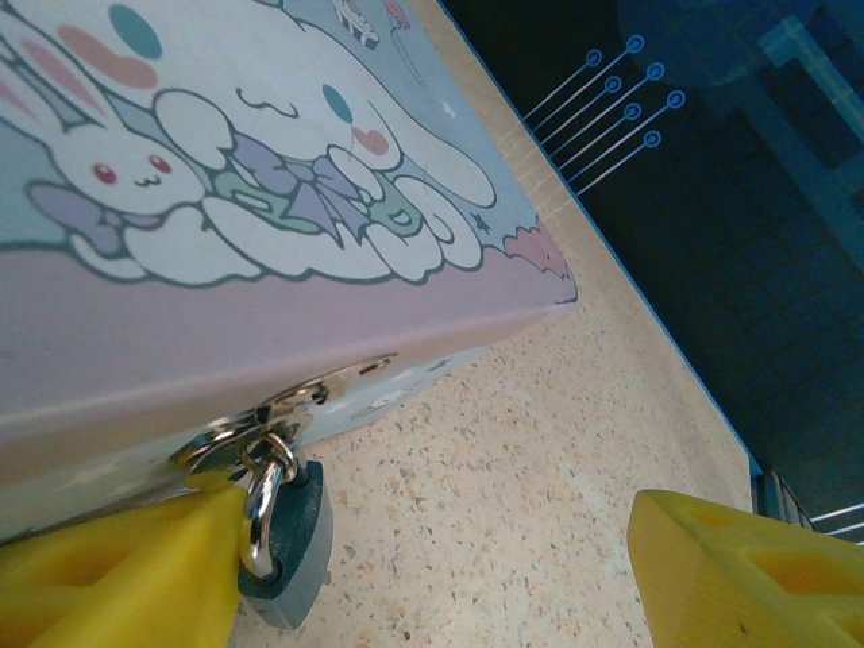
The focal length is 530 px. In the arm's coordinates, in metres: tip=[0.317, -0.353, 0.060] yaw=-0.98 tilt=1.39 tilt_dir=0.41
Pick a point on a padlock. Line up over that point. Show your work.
Padlock: at (286, 529)
Spot straight below the gripper: (340, 564)
Error right in the picture ≈ -0.018 m
Error up in the picture ≈ -0.001 m
Picture right, in the arm's axes = (cos(yaw), sin(yaw)) = (cos(-0.98), sin(-0.98)) = (0.557, -0.830)
Picture up, in the arm's axes = (-sin(yaw), cos(yaw)) = (0.830, 0.557)
Move = error right × picture right + error up × picture up = -0.018 × (0.557, -0.830) + (-0.001) × (0.830, 0.557) = (-0.011, 0.014) m
New position = tip + move = (0.317, -0.353) + (-0.011, 0.014) = (0.306, -0.339) m
Length of the move = √((-0.011)² + 0.014²) = 0.018 m
Lined up already (within 0.02 m)? 0.018 < 0.02, so yes
